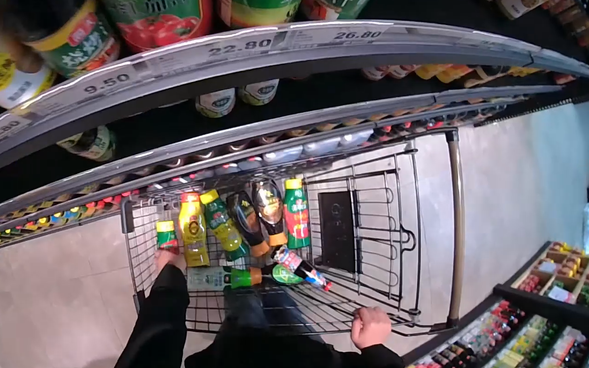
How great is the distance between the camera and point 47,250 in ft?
3.300

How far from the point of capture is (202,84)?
198 mm

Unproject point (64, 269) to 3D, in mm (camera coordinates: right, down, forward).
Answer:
(-1170, 448, 1052)

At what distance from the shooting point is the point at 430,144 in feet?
4.795

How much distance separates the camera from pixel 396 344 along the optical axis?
140.5 cm

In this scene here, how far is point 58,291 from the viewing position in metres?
1.064

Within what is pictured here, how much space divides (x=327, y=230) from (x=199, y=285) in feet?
1.366

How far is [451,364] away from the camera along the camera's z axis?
1277mm

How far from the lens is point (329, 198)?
2.627 ft

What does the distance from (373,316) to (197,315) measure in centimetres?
105.7

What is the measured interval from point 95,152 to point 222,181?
50.6 cm

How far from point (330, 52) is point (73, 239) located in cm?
140.2

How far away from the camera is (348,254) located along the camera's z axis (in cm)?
74.7

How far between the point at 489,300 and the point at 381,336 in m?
2.356

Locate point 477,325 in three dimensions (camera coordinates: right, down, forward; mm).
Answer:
(1319, 944, 1482)

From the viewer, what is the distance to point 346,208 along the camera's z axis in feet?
2.435

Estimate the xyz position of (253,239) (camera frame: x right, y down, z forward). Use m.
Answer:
(-0.123, 0.169, 0.852)
